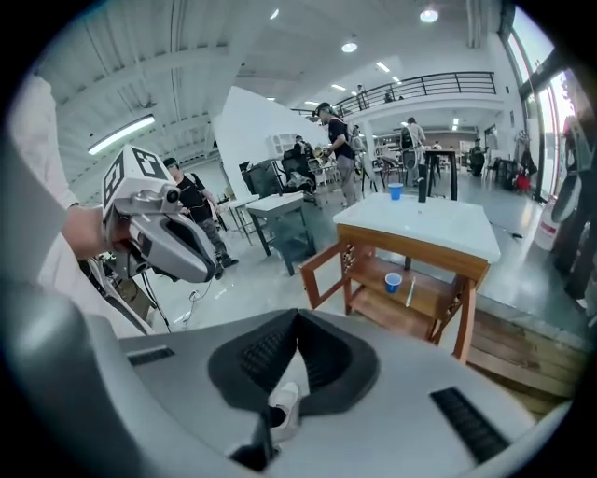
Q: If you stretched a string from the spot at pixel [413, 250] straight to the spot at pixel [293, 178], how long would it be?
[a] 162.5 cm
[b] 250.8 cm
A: b
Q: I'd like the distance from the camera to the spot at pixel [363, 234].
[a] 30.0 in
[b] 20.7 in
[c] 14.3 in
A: b
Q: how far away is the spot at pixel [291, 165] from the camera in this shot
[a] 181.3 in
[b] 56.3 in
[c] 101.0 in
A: c
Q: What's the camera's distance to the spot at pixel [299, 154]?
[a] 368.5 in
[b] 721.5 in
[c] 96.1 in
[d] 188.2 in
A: c
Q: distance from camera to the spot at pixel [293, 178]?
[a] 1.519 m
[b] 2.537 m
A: b
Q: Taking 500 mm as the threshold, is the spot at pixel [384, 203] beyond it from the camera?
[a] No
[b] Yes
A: b
